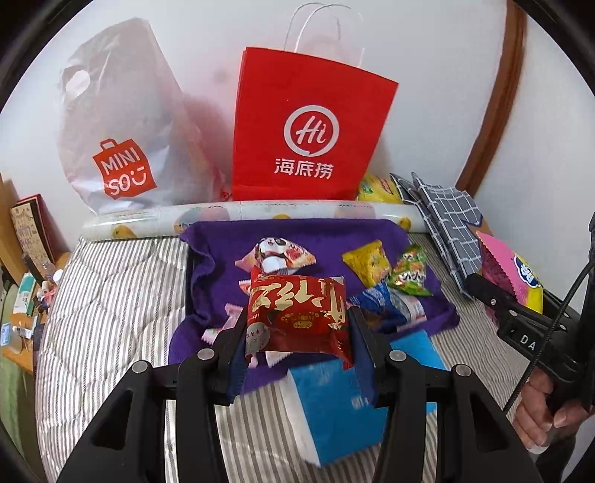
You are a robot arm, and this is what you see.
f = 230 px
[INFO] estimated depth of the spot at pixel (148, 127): 7.9 in.
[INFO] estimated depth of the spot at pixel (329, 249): 13.8 in.
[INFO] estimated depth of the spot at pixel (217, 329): 7.4 in.
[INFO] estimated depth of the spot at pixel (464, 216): 19.0 in.
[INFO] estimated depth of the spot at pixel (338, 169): 14.3 in.
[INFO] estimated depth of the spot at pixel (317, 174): 14.3 in.
